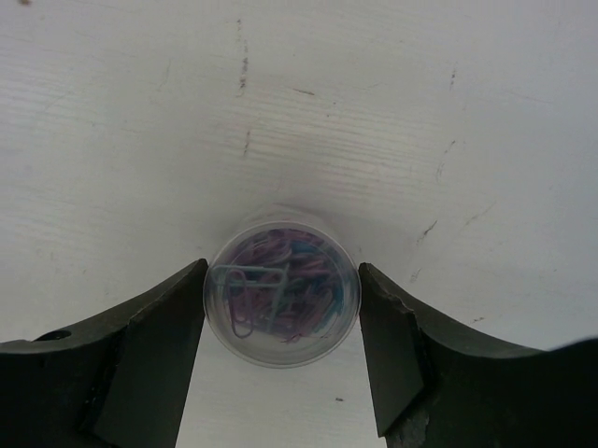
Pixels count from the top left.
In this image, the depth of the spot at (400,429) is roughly 8.8 cm.
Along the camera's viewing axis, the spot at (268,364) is 14.3 cm out.
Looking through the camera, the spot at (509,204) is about 19.8 cm away.
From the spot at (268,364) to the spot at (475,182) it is 14.2 cm.
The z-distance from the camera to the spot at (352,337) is 21.0 cm.
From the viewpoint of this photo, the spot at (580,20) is 18.2 cm away.
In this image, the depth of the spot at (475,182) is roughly 19.6 cm.
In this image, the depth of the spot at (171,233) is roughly 19.8 cm.
